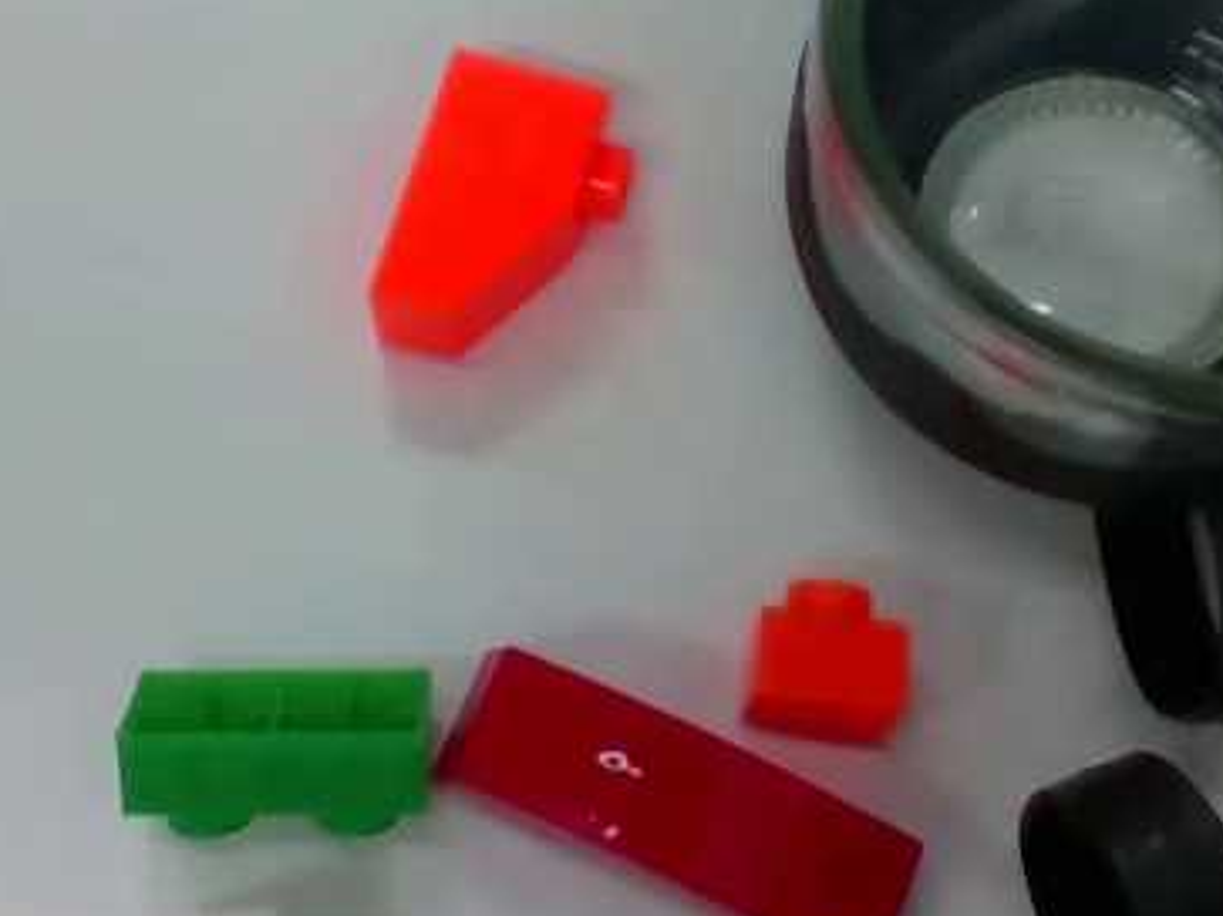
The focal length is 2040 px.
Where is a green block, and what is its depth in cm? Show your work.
Location: (220, 749)
Opposite edges: (119, 754), (429, 754)
Span in pixels = 429 − 119 = 310 px
True span ≈ 3.1 cm
Depth = focal length × true span / span in pixels = 2040 × 3.1 / 310 = 20.4 cm
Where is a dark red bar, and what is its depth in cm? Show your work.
Location: (635, 782)
Opposite edges: (467, 705), (900, 909)
Span in pixels = √((900 − 467)² + (909 − 705)²) = 479 px
True span ≈ 4.8 cm
Depth = focal length × true span / span in pixels = 2040 × 4.8 / 479 = 20.4 cm
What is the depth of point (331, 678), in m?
0.215
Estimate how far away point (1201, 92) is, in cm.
23.8
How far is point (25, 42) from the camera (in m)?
0.249
